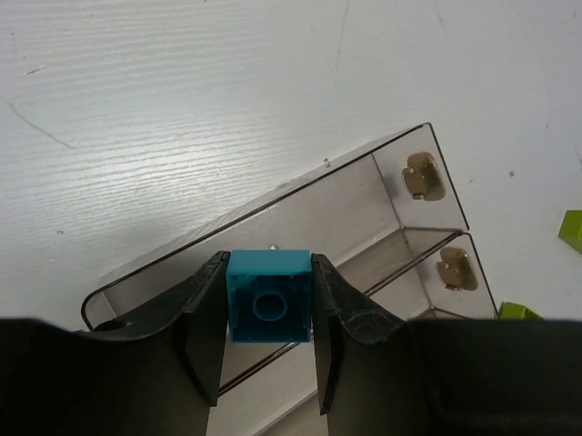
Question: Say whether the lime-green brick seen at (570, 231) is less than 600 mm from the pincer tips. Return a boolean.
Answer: true

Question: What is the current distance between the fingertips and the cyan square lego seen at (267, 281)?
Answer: 1.5 cm

